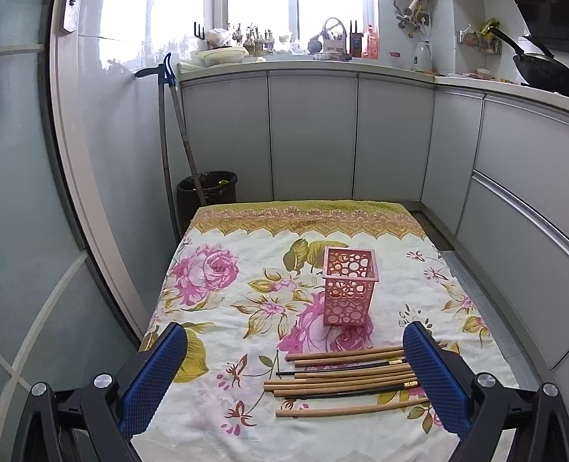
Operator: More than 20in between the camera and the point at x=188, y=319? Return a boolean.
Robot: False
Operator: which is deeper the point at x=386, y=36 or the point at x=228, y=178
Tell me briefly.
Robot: The point at x=386, y=36 is further.
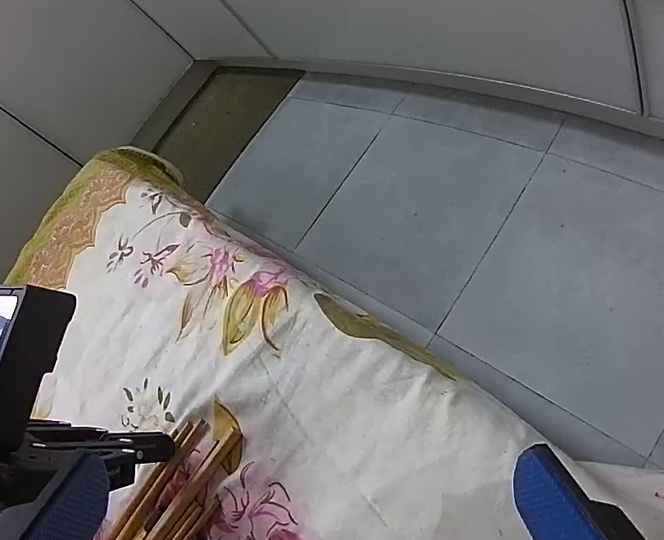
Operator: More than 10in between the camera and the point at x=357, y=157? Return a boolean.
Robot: True
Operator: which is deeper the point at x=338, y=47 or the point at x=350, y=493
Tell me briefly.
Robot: The point at x=338, y=47 is further.
